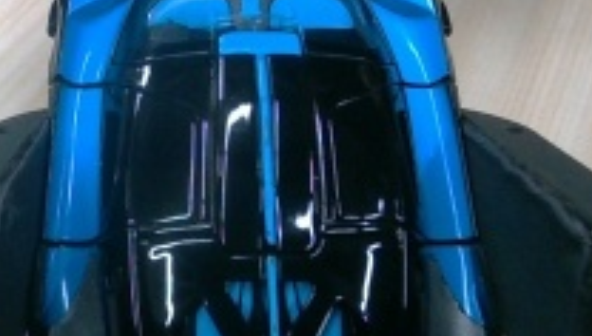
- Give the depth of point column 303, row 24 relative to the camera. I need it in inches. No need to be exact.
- Its depth is about 3 in.
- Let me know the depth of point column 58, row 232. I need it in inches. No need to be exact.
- The camera is 3 in from point column 58, row 232.
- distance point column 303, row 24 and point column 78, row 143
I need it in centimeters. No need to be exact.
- It's about 3 cm.
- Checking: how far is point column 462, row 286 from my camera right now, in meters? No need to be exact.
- Close to 0.08 m.
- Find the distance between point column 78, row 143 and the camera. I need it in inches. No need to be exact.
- Roughly 3 in.
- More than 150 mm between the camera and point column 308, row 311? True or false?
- False
